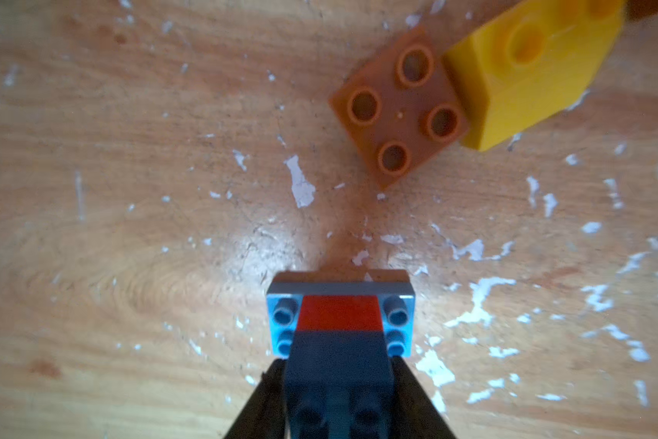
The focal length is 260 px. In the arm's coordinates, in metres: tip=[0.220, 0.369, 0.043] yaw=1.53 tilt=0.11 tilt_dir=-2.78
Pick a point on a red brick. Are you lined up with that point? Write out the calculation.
Red brick: at (339, 314)
Where the gripper would land: (338, 371)
Gap right in the image ≈ -0.001 m
Gap up in the image ≈ 0.016 m
Image right, in the arm's axes = (cos(yaw), sin(yaw)) = (cos(1.53), sin(1.53)) = (0.041, 0.999)
Image up, in the arm's axes = (-sin(yaw), cos(yaw)) = (-0.999, 0.041)
Move = gap right × image right + gap up × image up = -0.001 × (0.041, 0.999) + 0.016 × (-0.999, 0.041) = (-0.016, 0.000) m
Goal = tip + move = (0.220, 0.369) + (-0.016, 0.000) = (0.204, 0.369) m
Length of the move = √((-0.016)² + 0.000²) = 0.016 m
Lined up (within 0.02 m)? 0.016 < 0.02, so yes
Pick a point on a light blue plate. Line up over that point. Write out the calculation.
Light blue plate: at (282, 318)
Where the gripper would land: (338, 371)
Gap right in the image ≈ -0.024 m
Gap up in the image ≈ 0.007 m
Image right, in the arm's axes = (cos(yaw), sin(yaw)) = (cos(1.53), sin(1.53)) = (0.041, 0.999)
Image up, in the arm's axes = (-sin(yaw), cos(yaw)) = (-0.999, 0.041)
Move = gap right × image right + gap up × image up = -0.024 × (0.041, 0.999) + 0.007 × (-0.999, 0.041) = (-0.008, -0.024) m
Goal = tip + move = (0.220, 0.369) + (-0.008, -0.024) = (0.212, 0.345) m
Length of the move = √((-0.008)² + (-0.024)²) = 0.025 m
Lined up before the move (within 0.02 m)? 0.025 ≥ 0.02, so no
